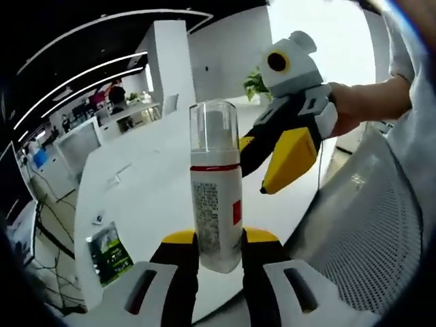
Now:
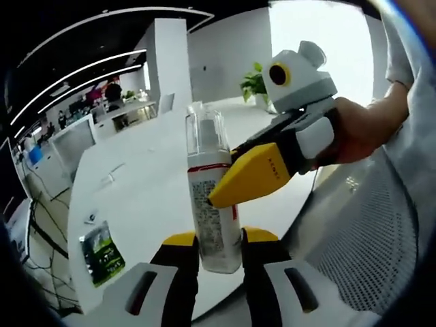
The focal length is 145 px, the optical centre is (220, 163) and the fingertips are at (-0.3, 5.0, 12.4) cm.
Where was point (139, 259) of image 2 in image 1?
[141, 259]
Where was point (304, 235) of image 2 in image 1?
[310, 235]
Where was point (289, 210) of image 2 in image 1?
[295, 210]
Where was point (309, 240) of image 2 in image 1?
[315, 240]
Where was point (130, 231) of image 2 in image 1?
[138, 232]
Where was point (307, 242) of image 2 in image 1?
[313, 242]
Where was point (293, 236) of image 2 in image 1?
[299, 236]
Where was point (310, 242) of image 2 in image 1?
[316, 241]
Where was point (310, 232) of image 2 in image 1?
[317, 232]
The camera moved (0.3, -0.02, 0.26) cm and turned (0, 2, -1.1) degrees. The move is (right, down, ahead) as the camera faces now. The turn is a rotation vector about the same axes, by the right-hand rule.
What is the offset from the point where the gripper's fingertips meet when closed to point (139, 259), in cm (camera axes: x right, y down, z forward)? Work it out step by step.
Match in image 1: (141, 259)
Lens distortion: too large to triangulate
Estimated depth ~ 20.4 cm
Right of the camera ~ -16.0 cm
Down from the camera ~ 19.0 cm
From the fingertips = (right, down, depth) - fingertips = (-16.0, 19.0, 20.4) - (-0.3, 5.0, 12.4) = (-15.7, 14.0, 8.0) cm
Would closing now pinch that exact spot? no
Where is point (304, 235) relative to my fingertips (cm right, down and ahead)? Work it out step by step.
Match in image 1: (310, 235)
Lens distortion: too large to triangulate
Estimated depth ~ 22.1 cm
Right of the camera ~ 16.2 cm
Down from the camera ~ 13.9 cm
From the fingertips = (right, down, depth) - fingertips = (16.2, 13.9, 22.1) - (-0.3, 5.0, 12.4) = (16.5, 8.9, 9.7) cm
Would closing now pinch that exact spot? no
